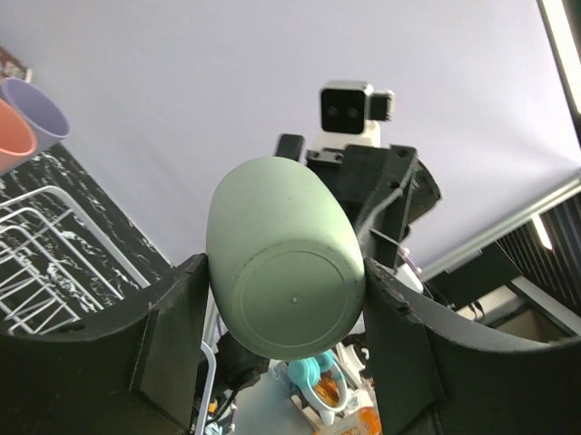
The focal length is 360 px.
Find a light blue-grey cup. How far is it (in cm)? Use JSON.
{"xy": [43, 115], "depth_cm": 47.5}
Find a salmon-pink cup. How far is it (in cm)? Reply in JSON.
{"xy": [16, 135], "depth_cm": 39.3}
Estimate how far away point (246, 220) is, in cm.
13.4
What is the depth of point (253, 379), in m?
0.549
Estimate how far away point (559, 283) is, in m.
3.731
